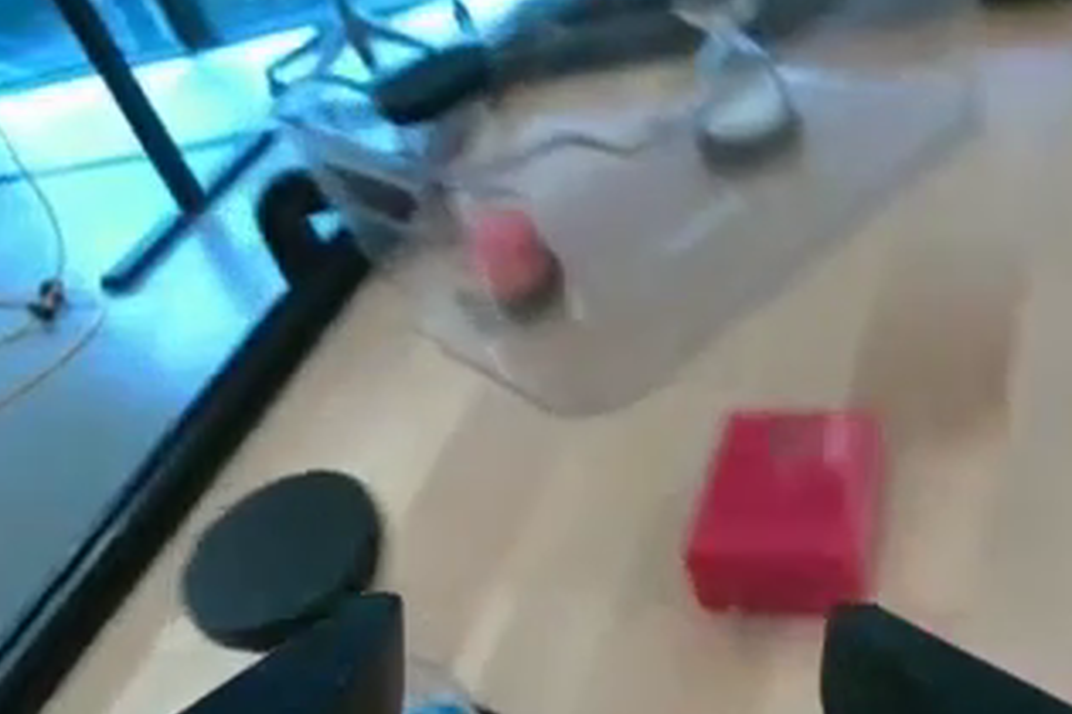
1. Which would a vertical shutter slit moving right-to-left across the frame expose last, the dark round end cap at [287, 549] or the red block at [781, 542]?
the dark round end cap
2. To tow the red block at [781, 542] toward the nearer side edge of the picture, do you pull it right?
yes
